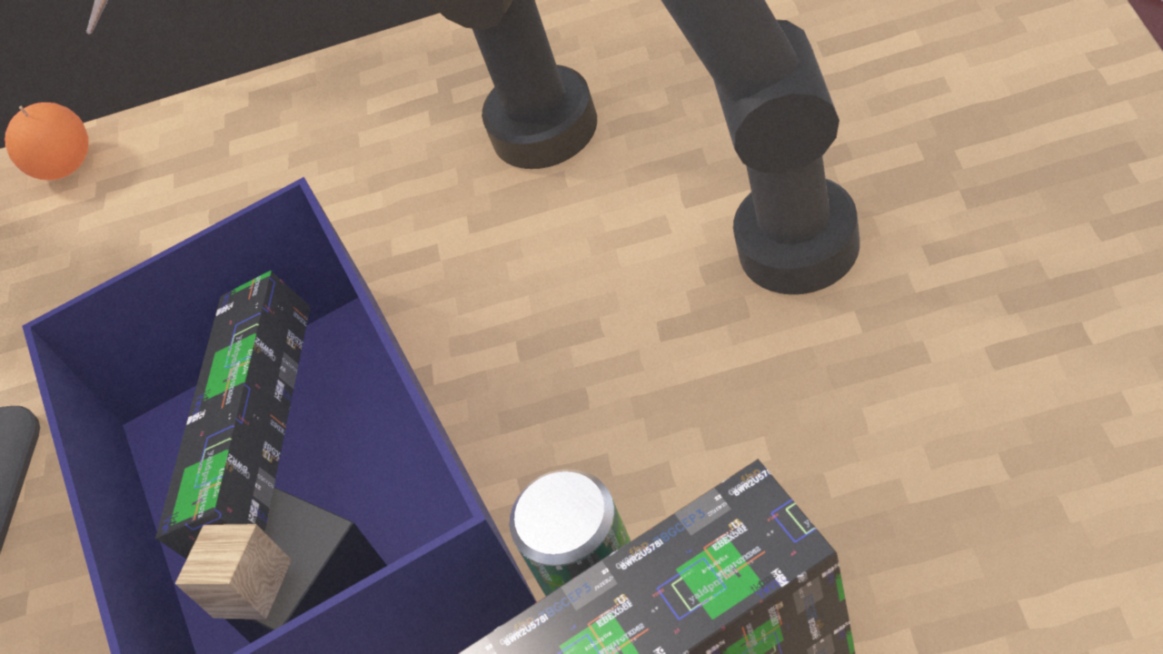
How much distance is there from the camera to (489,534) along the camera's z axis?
688 millimetres

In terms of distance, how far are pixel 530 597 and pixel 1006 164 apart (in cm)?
42.9

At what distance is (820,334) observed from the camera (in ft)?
2.765

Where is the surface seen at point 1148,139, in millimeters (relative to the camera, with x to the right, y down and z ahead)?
(371, -123, 873)

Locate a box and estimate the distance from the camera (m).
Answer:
(237,413), 0.768 m

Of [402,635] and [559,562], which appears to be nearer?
[559,562]

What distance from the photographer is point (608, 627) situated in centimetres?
59.3

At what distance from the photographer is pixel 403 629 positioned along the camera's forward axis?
2.336 feet

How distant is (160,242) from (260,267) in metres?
0.187

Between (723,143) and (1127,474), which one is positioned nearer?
(1127,474)

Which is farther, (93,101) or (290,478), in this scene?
(93,101)

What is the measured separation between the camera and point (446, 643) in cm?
74.1

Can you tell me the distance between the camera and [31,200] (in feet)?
3.633

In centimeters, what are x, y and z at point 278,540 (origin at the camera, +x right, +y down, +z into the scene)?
(-17.0, 12.0, 75.1)

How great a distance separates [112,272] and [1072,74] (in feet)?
2.369

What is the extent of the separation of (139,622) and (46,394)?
15.9 cm

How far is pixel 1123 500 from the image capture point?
0.731 meters

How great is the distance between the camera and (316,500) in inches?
33.63
